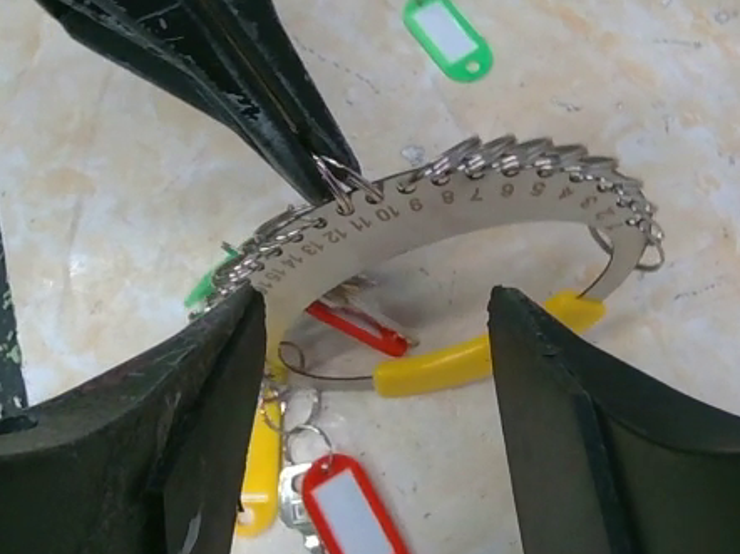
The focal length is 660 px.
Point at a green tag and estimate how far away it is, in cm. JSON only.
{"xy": [434, 19], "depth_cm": 28.2}
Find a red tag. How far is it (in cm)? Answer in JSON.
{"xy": [355, 526], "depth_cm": 21.1}
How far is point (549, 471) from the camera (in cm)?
9.9
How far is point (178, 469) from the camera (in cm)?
8.2
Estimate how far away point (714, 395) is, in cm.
21.9
